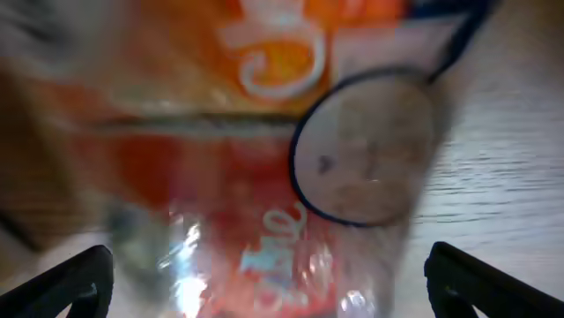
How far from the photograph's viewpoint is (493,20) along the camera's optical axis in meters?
0.09

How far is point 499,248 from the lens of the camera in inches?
5.57

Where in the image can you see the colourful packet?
(263, 177)

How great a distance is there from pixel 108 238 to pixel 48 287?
73 millimetres

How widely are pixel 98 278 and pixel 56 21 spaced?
3.12 inches

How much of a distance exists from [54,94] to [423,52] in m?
0.13

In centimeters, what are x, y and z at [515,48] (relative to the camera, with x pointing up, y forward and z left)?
(3.6, 9.2, -7.5)

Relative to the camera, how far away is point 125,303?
0.16 meters

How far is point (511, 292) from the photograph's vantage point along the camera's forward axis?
6.3 centimetres

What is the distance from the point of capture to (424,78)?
97 mm

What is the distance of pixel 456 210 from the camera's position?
12.8 cm

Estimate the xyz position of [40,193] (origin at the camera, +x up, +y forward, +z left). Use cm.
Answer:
(-1.5, 12.1, 10.3)

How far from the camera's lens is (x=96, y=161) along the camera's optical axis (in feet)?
0.37

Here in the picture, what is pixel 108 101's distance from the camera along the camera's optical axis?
0.327ft

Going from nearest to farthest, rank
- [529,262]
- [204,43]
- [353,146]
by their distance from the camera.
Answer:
1. [204,43]
2. [353,146]
3. [529,262]

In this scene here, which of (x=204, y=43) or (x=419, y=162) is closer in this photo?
(x=204, y=43)

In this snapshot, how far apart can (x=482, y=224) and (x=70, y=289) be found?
0.527 ft

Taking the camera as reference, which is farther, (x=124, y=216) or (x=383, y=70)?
(x=124, y=216)
